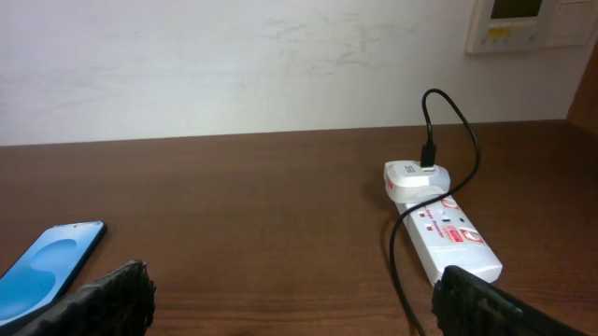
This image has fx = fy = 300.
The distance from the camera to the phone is 31cm.
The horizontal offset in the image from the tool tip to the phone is 26cm to the left.
